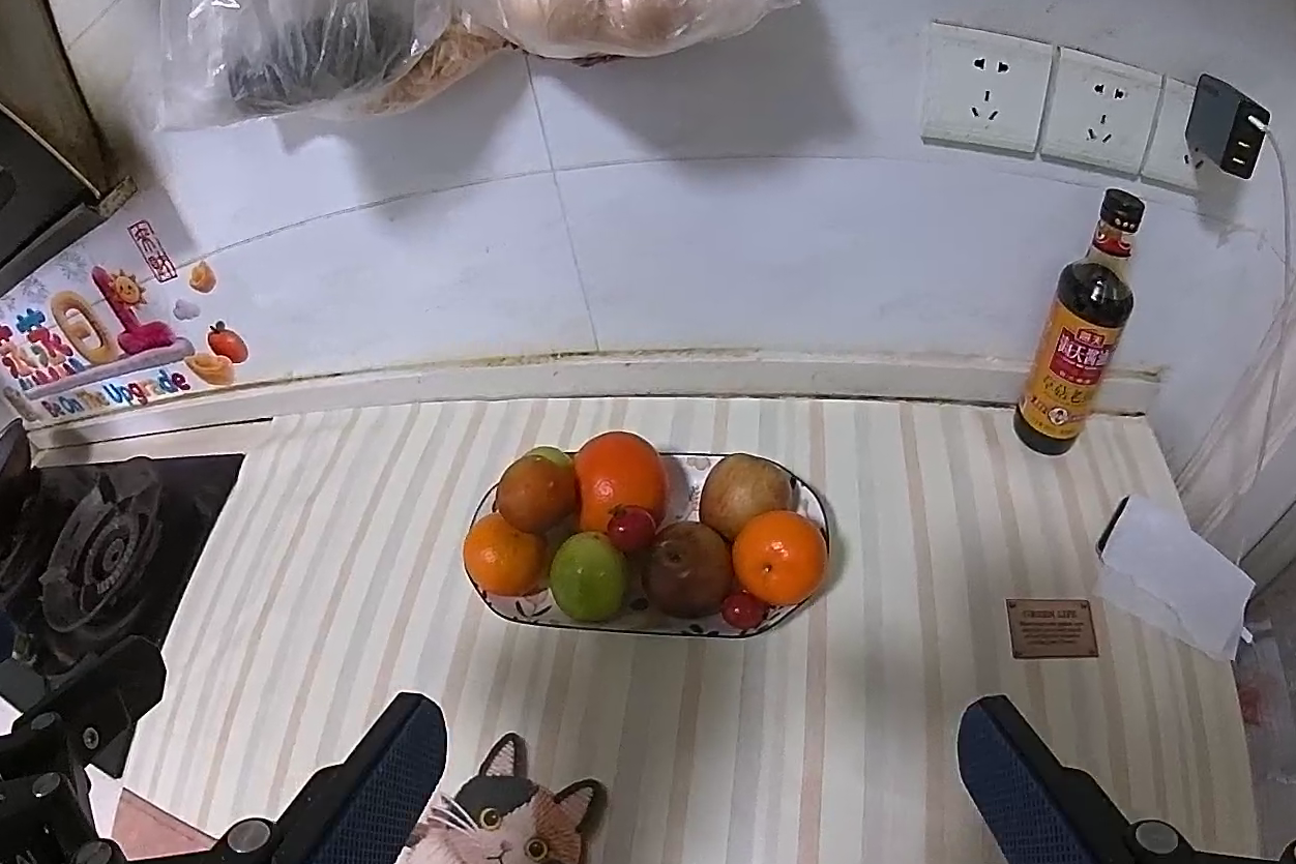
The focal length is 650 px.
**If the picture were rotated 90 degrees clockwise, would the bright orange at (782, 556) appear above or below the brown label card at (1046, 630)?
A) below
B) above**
B

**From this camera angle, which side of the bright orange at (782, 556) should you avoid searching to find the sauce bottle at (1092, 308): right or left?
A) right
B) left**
B

